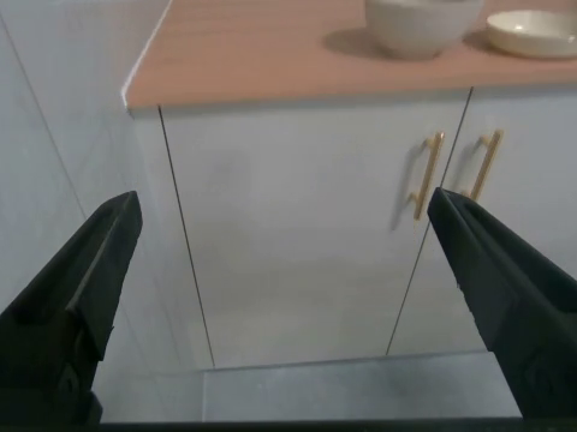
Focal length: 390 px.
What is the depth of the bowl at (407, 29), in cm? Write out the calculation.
True size ≈ 11.5 cm
Opposite edges: (368, 29), (467, 29)
Size in the image = 467 − 368 = 99 px
Depth = focal length × true size ÷ size in the image = 390 × 11.5 ÷ 99 = 45.3 cm
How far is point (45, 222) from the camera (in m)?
0.258
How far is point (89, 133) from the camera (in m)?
0.338
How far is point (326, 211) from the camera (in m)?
0.604
